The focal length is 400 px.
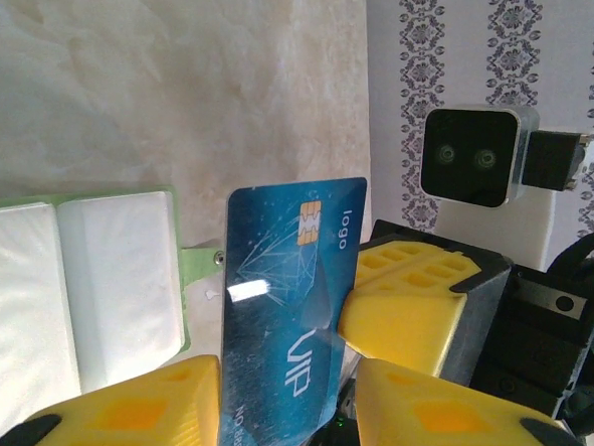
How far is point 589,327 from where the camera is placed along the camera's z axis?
0.153 meters

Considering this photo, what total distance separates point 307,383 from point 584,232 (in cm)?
64.2

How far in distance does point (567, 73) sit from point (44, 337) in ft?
2.280

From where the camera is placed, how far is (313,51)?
0.432 meters

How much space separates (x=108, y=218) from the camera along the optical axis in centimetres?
18.6

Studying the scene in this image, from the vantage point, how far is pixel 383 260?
151 mm

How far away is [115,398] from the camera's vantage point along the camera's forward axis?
6.9cm

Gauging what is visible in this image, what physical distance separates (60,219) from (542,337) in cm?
20.4

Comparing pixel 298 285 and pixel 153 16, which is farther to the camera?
pixel 153 16

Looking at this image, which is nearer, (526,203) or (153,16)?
(526,203)

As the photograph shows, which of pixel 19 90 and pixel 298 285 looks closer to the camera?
pixel 298 285

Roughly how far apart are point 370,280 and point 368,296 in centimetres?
1.0

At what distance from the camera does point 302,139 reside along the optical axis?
409 mm

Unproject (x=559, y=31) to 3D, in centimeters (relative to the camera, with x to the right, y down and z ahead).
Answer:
(37.2, -27.1, 57.2)

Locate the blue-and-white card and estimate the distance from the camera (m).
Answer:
(292, 280), 0.102 m

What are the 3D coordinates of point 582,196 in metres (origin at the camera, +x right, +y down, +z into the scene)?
(0.422, -0.039, 0.591)

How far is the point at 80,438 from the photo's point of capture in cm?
5.6

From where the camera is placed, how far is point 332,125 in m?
0.490
